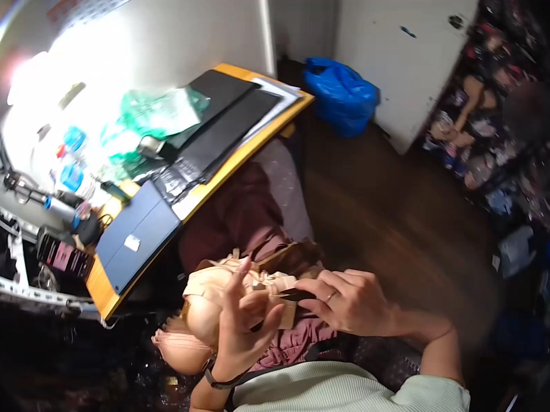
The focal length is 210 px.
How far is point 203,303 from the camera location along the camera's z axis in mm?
326

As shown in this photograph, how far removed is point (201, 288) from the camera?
35.9 centimetres

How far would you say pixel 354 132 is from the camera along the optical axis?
122.7cm

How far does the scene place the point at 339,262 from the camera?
125.2cm

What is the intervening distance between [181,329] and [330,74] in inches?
55.38

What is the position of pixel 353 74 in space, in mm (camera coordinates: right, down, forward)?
(517, -868, 1124)

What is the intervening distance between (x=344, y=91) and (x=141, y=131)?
1.091 meters

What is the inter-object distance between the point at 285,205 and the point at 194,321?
0.517 meters

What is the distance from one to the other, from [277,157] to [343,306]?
0.631 meters

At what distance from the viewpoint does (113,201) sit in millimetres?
440

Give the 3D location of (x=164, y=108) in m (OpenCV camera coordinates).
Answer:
(-0.291, -0.258, 0.456)

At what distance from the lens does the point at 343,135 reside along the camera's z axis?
1.228m

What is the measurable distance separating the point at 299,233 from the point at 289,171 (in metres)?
0.245

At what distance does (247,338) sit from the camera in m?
0.203

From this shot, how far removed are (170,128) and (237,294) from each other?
474 millimetres

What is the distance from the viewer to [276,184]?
2.437ft

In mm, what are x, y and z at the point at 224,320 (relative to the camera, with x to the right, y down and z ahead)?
(-56, 126, 203)

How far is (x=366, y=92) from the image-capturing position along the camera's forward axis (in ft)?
3.673
